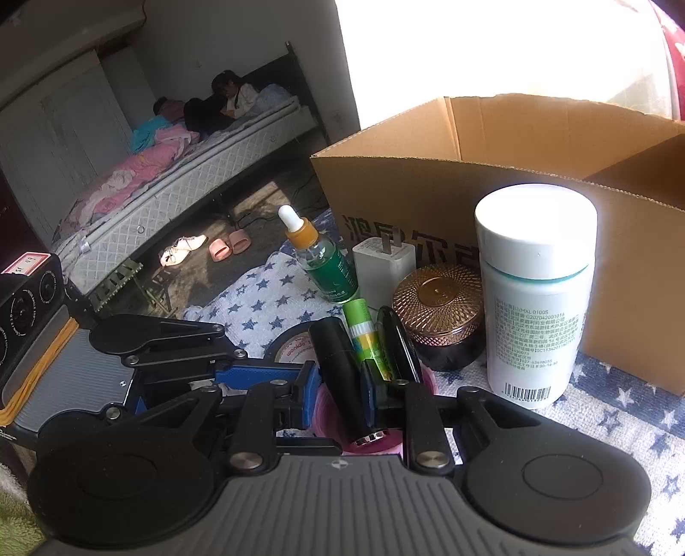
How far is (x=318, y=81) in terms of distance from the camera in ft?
6.238

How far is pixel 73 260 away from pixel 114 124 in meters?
2.599

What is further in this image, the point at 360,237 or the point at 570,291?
the point at 360,237

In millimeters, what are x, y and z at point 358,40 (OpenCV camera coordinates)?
(27, -348, 343)

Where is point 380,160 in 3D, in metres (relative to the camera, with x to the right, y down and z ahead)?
(0.026, -0.081, 0.187)

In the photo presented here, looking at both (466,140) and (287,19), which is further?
(287,19)

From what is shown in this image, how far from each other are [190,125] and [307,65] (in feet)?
3.234

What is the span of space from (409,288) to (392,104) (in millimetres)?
332

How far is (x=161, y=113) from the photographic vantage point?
2199 mm

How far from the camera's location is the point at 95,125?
8.126 ft

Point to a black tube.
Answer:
(338, 364)

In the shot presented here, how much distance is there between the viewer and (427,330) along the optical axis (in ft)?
0.535

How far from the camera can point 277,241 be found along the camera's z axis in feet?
4.960

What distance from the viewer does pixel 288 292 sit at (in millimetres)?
285

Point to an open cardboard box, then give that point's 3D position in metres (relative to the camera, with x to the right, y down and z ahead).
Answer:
(535, 180), at (0.089, -0.050, 0.118)

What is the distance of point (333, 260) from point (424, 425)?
0.583ft

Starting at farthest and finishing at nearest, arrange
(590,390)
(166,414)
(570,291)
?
(590,390) > (570,291) > (166,414)

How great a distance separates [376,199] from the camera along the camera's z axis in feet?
0.711

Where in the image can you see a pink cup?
(328, 404)

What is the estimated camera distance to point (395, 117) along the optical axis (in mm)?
281

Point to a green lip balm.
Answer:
[364,332]

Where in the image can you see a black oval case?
(398,342)
